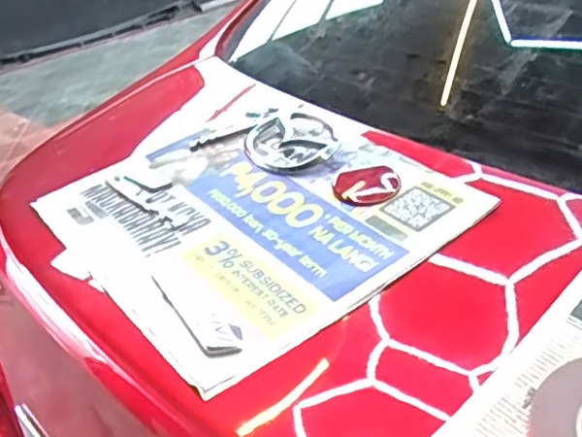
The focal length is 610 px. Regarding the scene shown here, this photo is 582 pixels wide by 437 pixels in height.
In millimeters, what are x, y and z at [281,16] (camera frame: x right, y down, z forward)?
(-20, -446, 1354)

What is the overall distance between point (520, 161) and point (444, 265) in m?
0.163

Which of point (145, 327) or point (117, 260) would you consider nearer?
point (145, 327)

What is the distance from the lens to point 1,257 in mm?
770

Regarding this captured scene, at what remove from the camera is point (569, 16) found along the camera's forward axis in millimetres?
623

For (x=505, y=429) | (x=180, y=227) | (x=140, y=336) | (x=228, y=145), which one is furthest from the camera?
(x=228, y=145)

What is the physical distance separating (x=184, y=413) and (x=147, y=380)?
0.115ft

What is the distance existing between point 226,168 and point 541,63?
0.325m

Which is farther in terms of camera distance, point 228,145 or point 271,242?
point 228,145

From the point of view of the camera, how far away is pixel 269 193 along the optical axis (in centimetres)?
54.8

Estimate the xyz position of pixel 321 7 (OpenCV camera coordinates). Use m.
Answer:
(0.069, -0.477, 1.389)

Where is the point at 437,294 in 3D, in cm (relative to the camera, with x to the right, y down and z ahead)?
(10.4, 5.4, 43.3)

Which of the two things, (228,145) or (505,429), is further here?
(228,145)

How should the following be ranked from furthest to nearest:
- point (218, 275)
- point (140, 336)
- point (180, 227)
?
1. point (180, 227)
2. point (218, 275)
3. point (140, 336)

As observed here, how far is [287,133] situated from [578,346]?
1.132 feet

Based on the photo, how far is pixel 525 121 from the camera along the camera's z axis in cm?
57.2

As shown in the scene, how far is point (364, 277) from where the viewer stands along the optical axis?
444mm

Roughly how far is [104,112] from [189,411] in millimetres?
494

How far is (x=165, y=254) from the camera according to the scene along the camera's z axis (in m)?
0.494

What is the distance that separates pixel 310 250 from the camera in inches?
18.79

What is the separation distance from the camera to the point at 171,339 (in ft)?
1.334

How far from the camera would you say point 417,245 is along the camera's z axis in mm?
468

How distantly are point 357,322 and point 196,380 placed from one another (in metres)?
0.114
